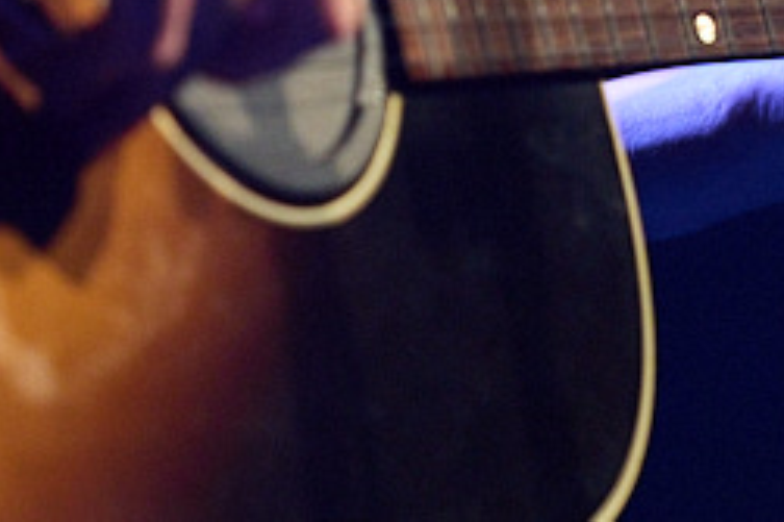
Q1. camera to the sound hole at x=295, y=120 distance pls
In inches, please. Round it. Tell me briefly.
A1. From the lens, the sound hole at x=295, y=120 is about 32 inches away.

